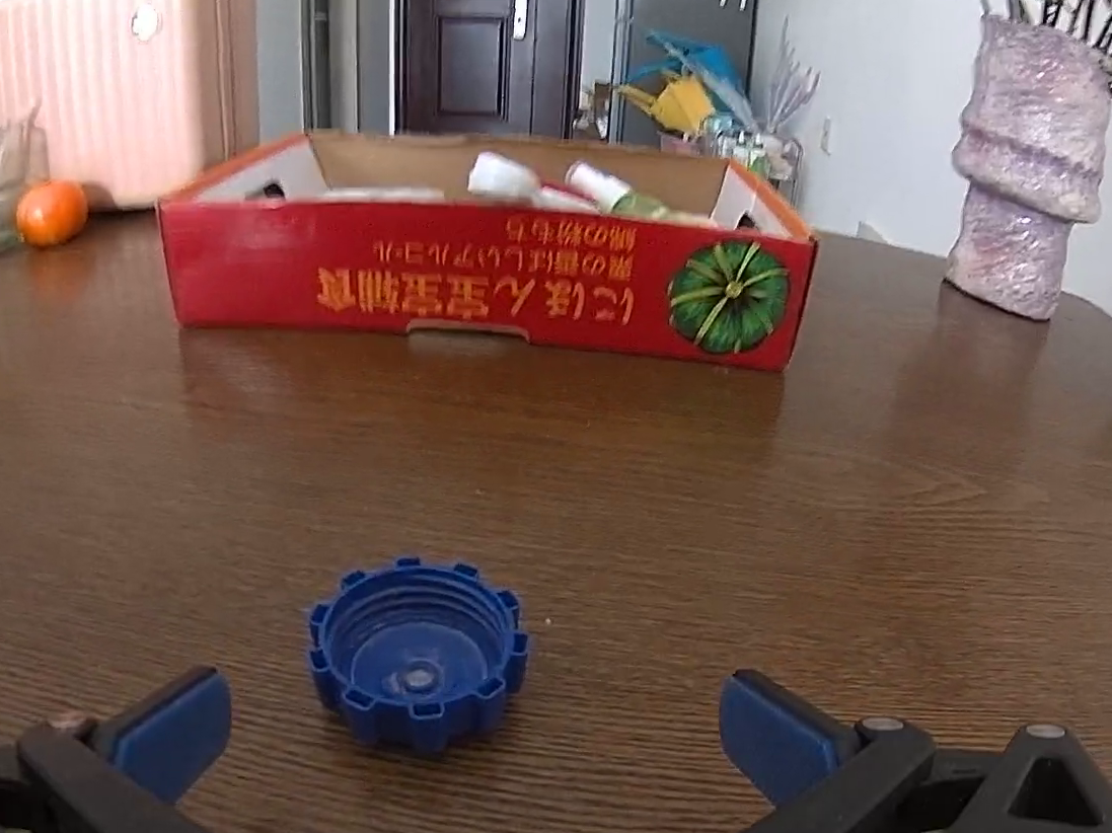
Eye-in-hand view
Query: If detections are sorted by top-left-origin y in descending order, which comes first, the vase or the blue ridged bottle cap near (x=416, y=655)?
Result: The blue ridged bottle cap.
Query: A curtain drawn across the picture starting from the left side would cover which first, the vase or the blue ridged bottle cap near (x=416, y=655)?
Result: The blue ridged bottle cap.
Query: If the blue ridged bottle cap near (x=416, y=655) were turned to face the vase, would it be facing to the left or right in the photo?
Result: Right.
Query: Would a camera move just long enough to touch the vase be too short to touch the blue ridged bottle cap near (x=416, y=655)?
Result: No.
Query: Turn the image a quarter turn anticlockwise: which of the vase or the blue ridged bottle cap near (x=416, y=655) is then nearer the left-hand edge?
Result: The vase.
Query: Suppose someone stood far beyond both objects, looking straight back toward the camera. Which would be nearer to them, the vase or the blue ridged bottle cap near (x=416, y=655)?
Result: The vase.
